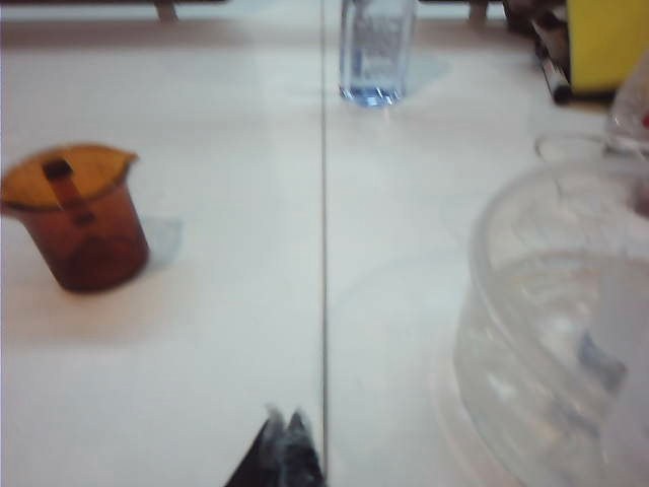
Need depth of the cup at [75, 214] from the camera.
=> I'd say 8.3 in.
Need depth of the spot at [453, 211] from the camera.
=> I'd say 11.7 in.
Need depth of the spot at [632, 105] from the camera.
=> I'd say 12.3 in.
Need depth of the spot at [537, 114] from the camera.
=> I'd say 15.6 in.
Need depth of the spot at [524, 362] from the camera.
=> I'd say 7.5 in.
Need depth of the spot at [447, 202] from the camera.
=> I'd say 12.0 in.
